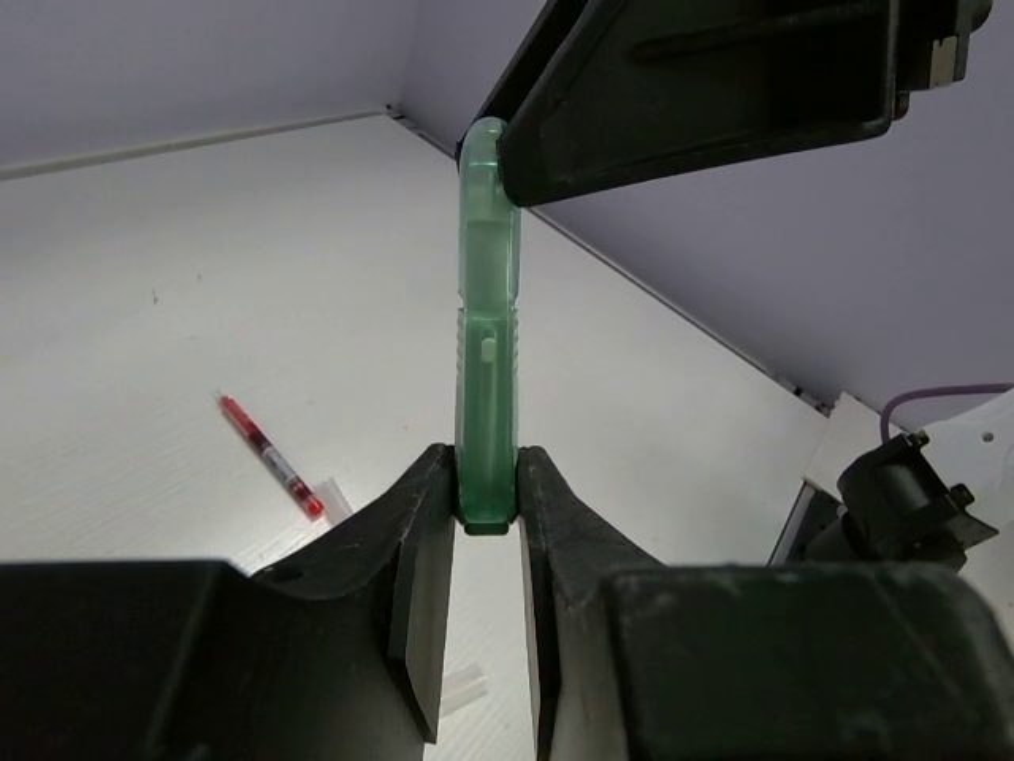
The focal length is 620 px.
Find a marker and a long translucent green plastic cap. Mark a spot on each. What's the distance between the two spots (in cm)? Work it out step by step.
Marker: at (273, 458), depth ≈ 41.6 cm
Long translucent green plastic cap: at (491, 221), depth ≈ 12.0 cm
Gap across the image ≈ 17.5 cm
Depth gap = 41.6 − 12.0 = 29.6 cm
Straight-line distance = √(gap across the image² + depth gap²) = √(17.5² + 29.6²) = 34.4 cm
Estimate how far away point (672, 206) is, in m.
0.741
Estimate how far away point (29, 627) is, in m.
0.032
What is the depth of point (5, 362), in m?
0.407
